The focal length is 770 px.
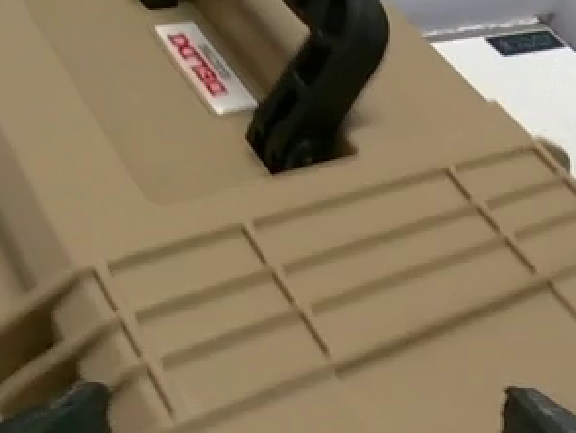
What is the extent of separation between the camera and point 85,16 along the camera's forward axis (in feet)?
1.112

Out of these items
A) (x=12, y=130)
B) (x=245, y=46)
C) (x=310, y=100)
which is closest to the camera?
(x=12, y=130)

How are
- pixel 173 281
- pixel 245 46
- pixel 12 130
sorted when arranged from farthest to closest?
pixel 245 46, pixel 12 130, pixel 173 281

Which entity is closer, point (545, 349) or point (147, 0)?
point (545, 349)

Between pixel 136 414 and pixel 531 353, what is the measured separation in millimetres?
117

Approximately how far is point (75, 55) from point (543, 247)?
0.196 meters

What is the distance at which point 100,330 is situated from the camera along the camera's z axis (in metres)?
0.204

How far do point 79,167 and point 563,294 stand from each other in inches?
6.26

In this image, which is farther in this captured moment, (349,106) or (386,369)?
(349,106)

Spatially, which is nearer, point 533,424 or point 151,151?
point 533,424

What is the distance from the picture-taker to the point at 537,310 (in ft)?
0.777

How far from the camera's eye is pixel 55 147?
0.826ft

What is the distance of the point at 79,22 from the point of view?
33.5 cm

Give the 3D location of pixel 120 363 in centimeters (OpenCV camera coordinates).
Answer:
(-4.3, 3.8, 19.9)

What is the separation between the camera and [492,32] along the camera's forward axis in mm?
893

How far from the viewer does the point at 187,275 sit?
8.79 inches

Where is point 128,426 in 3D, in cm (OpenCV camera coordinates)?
(-4.0, 5.3, 19.1)

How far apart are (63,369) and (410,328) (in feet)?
0.322

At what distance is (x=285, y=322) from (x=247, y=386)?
2.5 centimetres

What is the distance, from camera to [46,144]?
251mm

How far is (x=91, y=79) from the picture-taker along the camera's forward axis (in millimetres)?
311

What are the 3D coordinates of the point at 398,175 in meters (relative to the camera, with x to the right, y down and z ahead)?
(0.039, -0.014, 0.271)

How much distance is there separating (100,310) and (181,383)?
0.031 m
